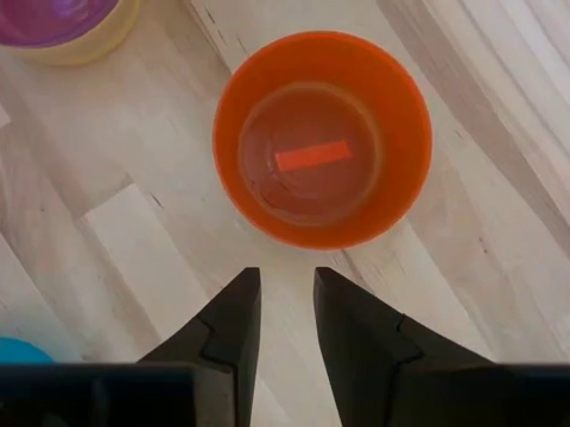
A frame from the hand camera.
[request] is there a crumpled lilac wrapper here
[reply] No
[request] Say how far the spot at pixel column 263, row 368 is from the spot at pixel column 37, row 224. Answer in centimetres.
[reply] 17.6cm
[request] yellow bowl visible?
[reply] Yes
